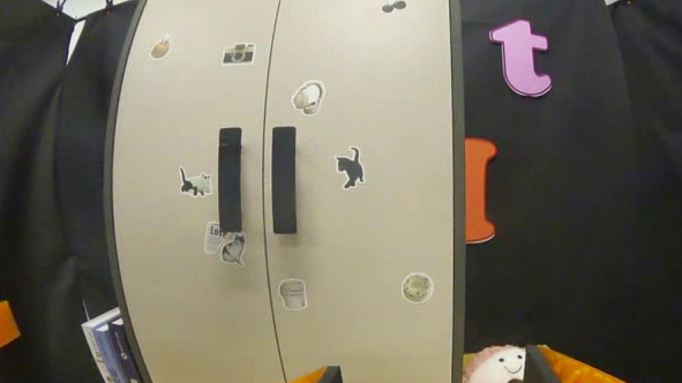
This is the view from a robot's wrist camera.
Q1. Please verify whether the lens is less than 20 cm from the handles seen at column 231, row 180.
A: No
B: Yes
A1. A: No

Q2. Estimate the real-world distance between the point at column 179, row 373 and the handles seen at column 231, row 180.
A: 38.6 cm
B: 24.8 cm
A2. A: 38.6 cm

Q3. The point at column 374, row 276 is how far from the camera?
A: 30.4 cm
B: 49.6 cm
A3. B: 49.6 cm

Q4. Is the point at column 635, row 267 more in the foreground than the point at column 179, row 373?
A: No
B: Yes
A4. A: No

Q5. From this vantage point, how far off is the point at column 587, row 110?
A: 212.2 cm
B: 102.5 cm
C: 49.5 cm
A5. B: 102.5 cm

Q6. How much depth separates the point at column 337, row 302 from the point at column 474, row 297?
A: 53.6 cm
B: 75.1 cm
A6. A: 53.6 cm

Q7. Length of the straight line joining the point at column 635, row 267 and the point at column 525, row 9?
A: 191.1 cm
B: 107.8 cm
A7. B: 107.8 cm

